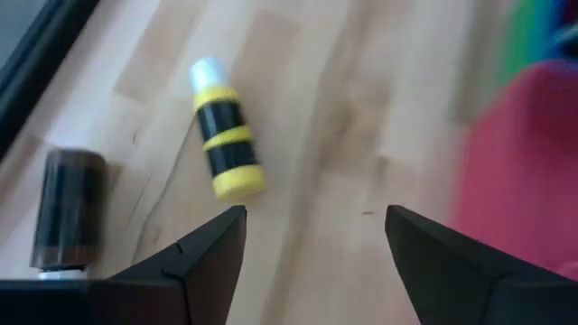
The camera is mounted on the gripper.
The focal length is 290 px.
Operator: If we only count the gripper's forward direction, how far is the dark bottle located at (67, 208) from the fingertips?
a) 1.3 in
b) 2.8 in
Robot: b) 2.8 in
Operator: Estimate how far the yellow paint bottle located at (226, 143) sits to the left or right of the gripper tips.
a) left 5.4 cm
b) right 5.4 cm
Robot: a) left 5.4 cm
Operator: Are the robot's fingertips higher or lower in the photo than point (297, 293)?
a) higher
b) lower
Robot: a) higher
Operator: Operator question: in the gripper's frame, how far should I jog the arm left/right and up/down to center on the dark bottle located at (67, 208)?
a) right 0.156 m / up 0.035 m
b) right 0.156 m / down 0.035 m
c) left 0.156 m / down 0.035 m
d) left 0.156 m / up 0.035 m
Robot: c) left 0.156 m / down 0.035 m
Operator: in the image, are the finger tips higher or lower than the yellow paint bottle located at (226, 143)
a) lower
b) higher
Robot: a) lower
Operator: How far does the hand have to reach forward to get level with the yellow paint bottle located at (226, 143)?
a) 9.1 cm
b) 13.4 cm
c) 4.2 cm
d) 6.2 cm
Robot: a) 9.1 cm
